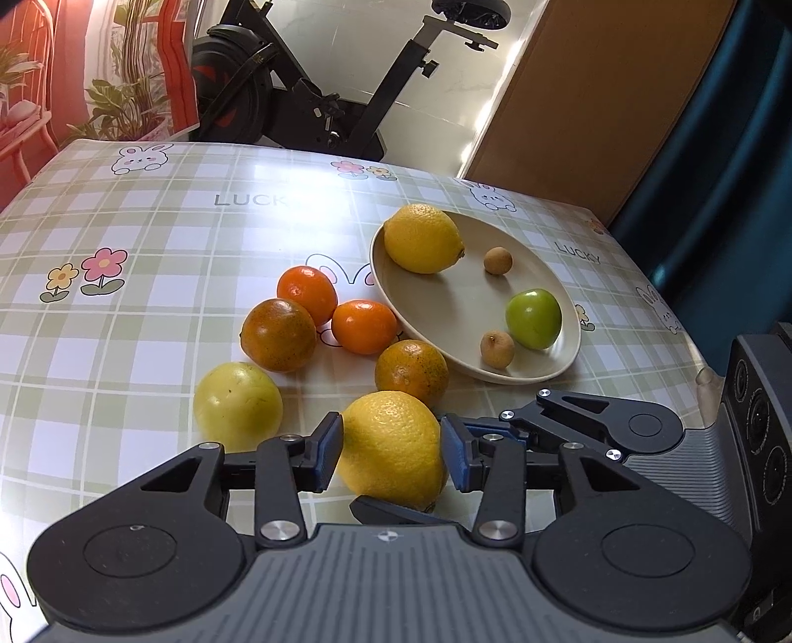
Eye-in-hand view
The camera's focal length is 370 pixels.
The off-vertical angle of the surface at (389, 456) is 53°.
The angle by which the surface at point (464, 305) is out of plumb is 89°.
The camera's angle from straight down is 45°.
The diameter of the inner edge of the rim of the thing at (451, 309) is 7.1 inches.
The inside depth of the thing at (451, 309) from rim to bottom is 0.9 inches.
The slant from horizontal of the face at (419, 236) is 63°.
